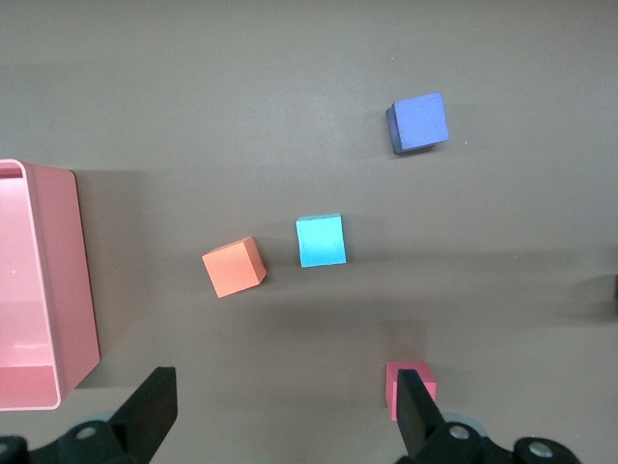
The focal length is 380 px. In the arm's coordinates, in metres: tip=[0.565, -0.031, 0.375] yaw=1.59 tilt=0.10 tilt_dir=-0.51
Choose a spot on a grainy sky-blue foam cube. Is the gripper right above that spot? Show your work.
Grainy sky-blue foam cube: at (321, 232)
Spot straight below the gripper: (316, 241)
Gap right in the picture ≈ 0.006 m
Gap up in the picture ≈ 0.012 m
Picture right, in the arm's axes = (cos(yaw), sin(yaw)) = (cos(1.59), sin(1.59)) = (-0.019, 1.000)
Picture up, in the arm's axes = (-sin(yaw), cos(yaw)) = (-1.000, -0.019)
Move = gap right * picture right + gap up * picture up = 0.006 * (-0.019, 1.000) + 0.012 * (-1.000, -0.019) = (-0.012, 0.006) m
New position = tip + move = (0.565, -0.031) + (-0.012, 0.006) = (0.553, -0.025) m
Length of the move = sqrt((-0.012)^2 + 0.006^2) = 0.013 m
Lined up (within 0.02 m)? 0.013 < 0.02, so yes
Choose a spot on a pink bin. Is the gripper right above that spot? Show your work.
Pink bin: at (48, 331)
Spot straight below the gripper: (316, 241)
Gap right in the picture ≈ -0.336 m
Gap up in the picture ≈ -0.100 m
Picture right, in the arm's axes = (cos(yaw), sin(yaw)) = (cos(1.59), sin(1.59)) = (-0.019, 1.000)
Picture up, in the arm's axes = (-sin(yaw), cos(yaw)) = (-1.000, -0.019)
Move = gap right * picture right + gap up * picture up = -0.336 * (-0.019, 1.000) + (-0.100) * (-1.000, -0.019) = (0.106, -0.334) m
New position = tip + move = (0.565, -0.031) + (0.106, -0.334) = (0.671, -0.365) m
Length of the move = sqrt(0.106^2 + (-0.334)^2) = 0.350 m
Lined up (within 0.02 m)? 0.350 >= 0.02, so no
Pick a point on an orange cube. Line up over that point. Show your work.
Orange cube: at (235, 266)
Spot straight below the gripper: (316, 241)
Gap right in the picture ≈ -0.107 m
Gap up in the picture ≈ -0.030 m
Picture right, in the arm's axes = (cos(yaw), sin(yaw)) = (cos(1.59), sin(1.59)) = (-0.019, 1.000)
Picture up, in the arm's axes = (-sin(yaw), cos(yaw)) = (-1.000, -0.019)
Move = gap right * picture right + gap up * picture up = -0.107 * (-0.019, 1.000) + (-0.030) * (-1.000, -0.019) = (0.032, -0.106) m
New position = tip + move = (0.565, -0.031) + (0.032, -0.106) = (0.597, -0.137) m
Length of the move = sqrt(0.032^2 + (-0.106)^2) = 0.111 m
Already lined up (within 0.02 m)? 0.111 >= 0.02, so no
